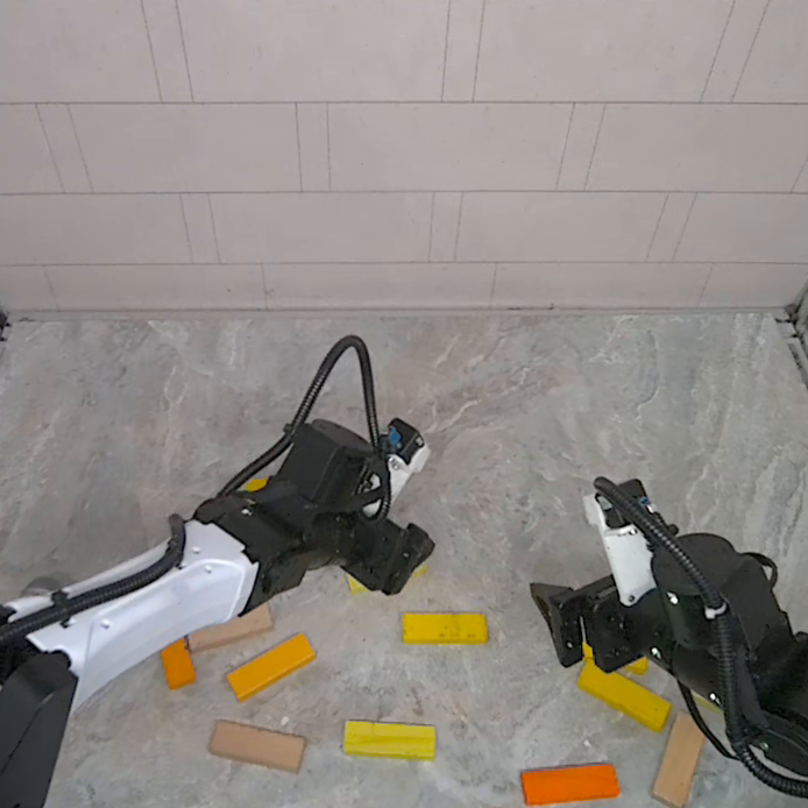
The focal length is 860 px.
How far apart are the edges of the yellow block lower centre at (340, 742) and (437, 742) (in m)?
0.096
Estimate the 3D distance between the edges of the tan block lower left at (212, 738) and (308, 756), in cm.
9.8
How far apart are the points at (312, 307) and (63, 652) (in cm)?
82.6
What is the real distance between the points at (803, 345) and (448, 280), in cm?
52.3
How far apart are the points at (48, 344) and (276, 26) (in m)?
0.550
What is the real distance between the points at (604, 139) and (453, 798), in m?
0.766
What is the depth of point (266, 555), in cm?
61.9
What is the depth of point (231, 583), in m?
0.596
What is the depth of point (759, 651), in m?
0.555
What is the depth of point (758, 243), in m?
1.180
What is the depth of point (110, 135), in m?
1.041
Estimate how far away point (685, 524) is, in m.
1.017
